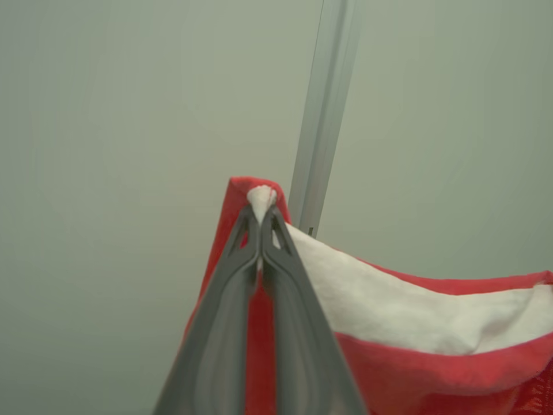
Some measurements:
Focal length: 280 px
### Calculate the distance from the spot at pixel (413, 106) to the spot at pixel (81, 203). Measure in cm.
55 centimetres.

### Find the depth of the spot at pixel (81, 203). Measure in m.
0.37 metres.

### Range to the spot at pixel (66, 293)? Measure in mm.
395 millimetres.

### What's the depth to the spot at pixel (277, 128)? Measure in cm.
43 centimetres.

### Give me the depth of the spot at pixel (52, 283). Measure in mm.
384 millimetres.

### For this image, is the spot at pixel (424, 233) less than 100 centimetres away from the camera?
Yes.

